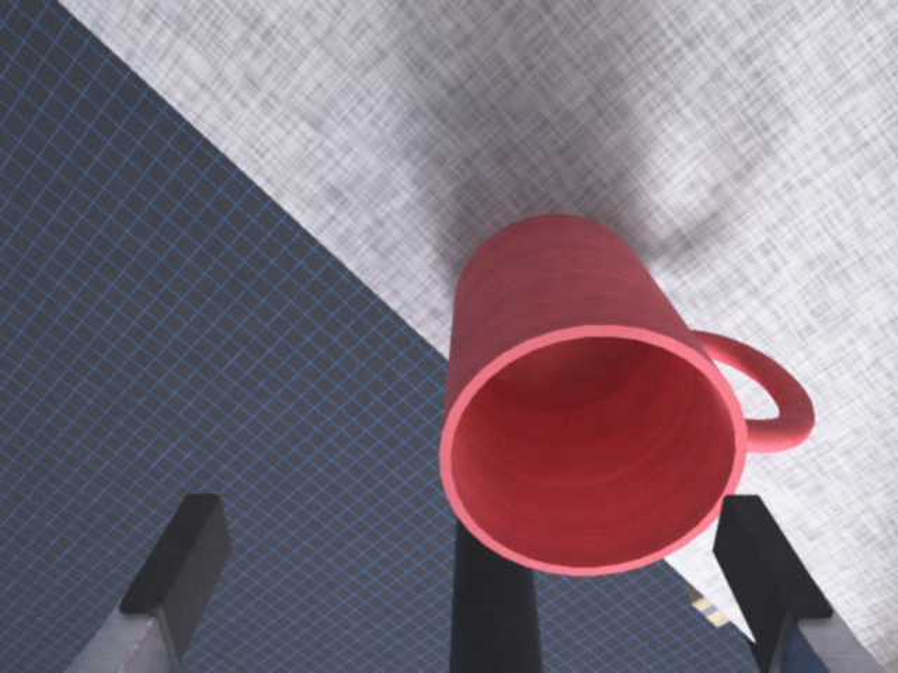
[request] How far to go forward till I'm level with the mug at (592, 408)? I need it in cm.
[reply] Approximately 13.2 centimeters.
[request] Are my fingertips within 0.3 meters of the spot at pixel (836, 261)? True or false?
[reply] True.
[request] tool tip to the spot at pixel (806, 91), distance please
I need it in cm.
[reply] Approximately 20.6 centimeters.
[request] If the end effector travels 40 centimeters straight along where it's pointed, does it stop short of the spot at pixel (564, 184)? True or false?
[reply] False.
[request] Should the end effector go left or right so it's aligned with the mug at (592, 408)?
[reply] Right.
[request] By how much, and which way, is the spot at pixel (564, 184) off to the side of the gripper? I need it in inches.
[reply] 1.5 inches right.
